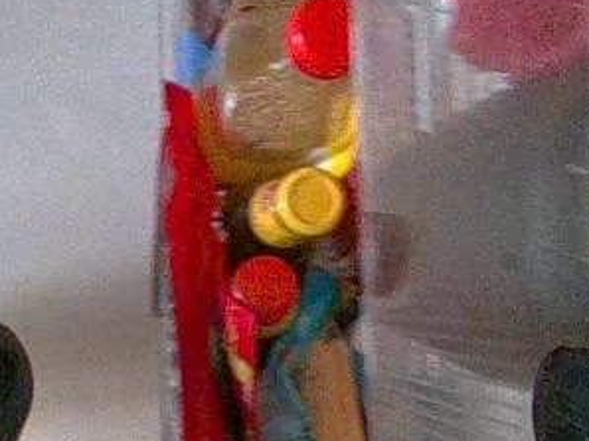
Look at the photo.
Query: Say how far the surface at column 115, row 438 is from the surface at column 8, row 161. Report lengths in centimeters.
Result: around 26.3 cm
Query: Which of these two is further from the camera: the surface at column 564, row 422, the surface at column 107, row 200?
Result: the surface at column 107, row 200
Query: How far away from the viewer does the surface at column 137, row 74 sit? Report lengths in centimeters.
Result: around 71.4 cm
Query: Estimate, in the real 3D scene, the distance from the surface at column 137, row 74 to the surface at column 564, row 422. Report lengths in centimeters.
Result: around 65.9 cm
Query: Estimate the true distance between the surface at column 101, row 279 and the surface at column 107, row 200. Report lengths in centimeters.
Result: around 7.0 cm
